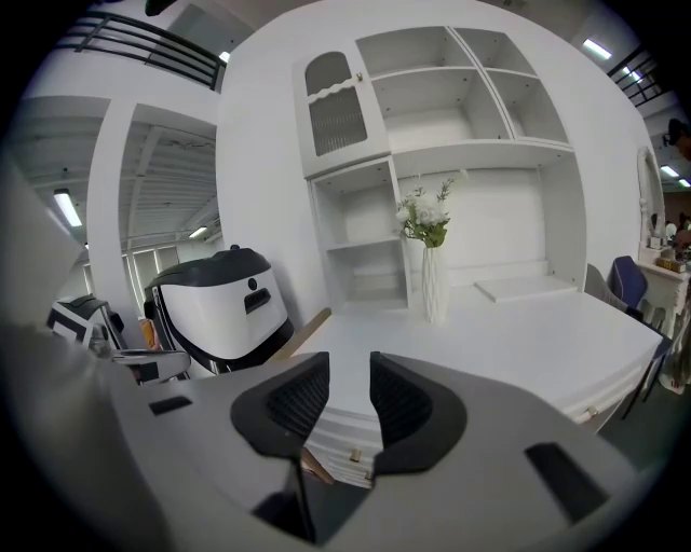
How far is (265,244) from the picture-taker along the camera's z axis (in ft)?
3.149

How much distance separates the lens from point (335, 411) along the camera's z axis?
0.739 feet

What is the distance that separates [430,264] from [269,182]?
0.975 m

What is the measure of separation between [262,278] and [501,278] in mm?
1095

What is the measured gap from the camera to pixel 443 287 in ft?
1.274

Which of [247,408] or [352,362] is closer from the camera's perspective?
[247,408]

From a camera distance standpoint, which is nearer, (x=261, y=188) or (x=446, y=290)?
(x=446, y=290)

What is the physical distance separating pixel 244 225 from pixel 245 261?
53.1cm

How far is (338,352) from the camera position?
0.380 m

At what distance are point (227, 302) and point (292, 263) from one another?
18.03 inches

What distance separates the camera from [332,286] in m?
0.588

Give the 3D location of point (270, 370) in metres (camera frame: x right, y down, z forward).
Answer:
(-0.042, 0.052, 0.076)

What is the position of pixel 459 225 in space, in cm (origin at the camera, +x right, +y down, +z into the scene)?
(47.2, -21.1, 60.5)

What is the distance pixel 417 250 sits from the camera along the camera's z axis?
680mm

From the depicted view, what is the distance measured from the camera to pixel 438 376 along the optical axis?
0.067 m

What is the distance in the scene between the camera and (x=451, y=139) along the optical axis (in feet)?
1.685

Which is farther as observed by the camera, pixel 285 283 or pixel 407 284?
pixel 285 283

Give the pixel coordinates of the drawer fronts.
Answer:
(343, 438)
